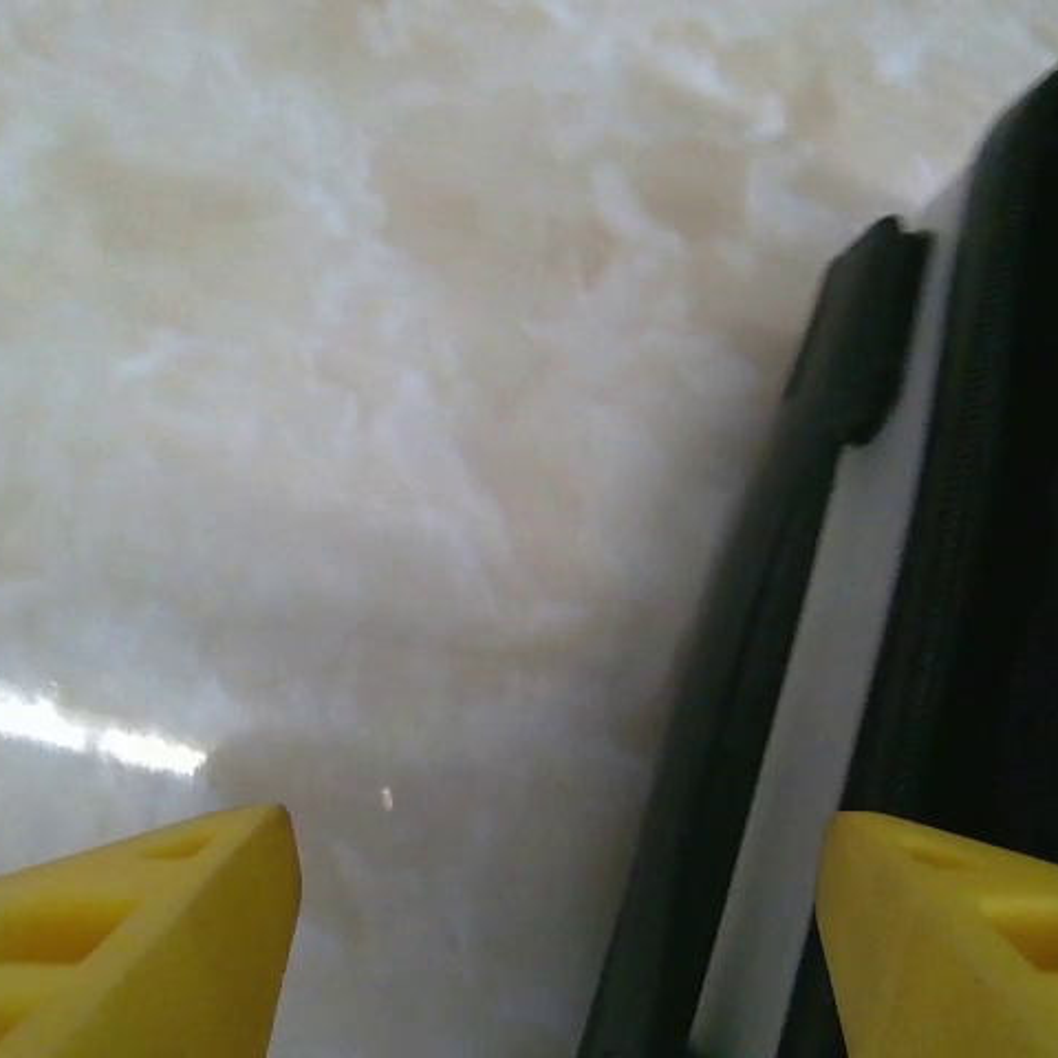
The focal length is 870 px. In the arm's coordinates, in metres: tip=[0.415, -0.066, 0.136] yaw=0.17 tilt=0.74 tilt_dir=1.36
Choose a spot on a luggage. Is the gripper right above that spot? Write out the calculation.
Luggage: at (924, 497)
Going straight down, the gripper lands at: (395, 786)
Offset right in the picture ~ 0.060 m
Offset up in the picture ~ 0.048 m
Picture right, in the arm's axes = (cos(yaw), sin(yaw)) = (cos(0.17), sin(0.17)) = (0.986, 0.169)
Picture up, in the arm's axes = (-sin(yaw), cos(yaw)) = (-0.169, 0.986)
Move = offset right * picture right + offset up * picture up = 0.060 * (0.986, 0.169) + 0.048 * (-0.169, 0.986) = (0.051, 0.057) m
New position = tip + move = (0.415, -0.066) + (0.051, 0.057) = (0.466, -0.009) m
Length of the move = sqrt(0.051**2 + 0.057**2) = 0.076 m
Lined up (within 0.02 m)? 0.076 >= 0.02, so no
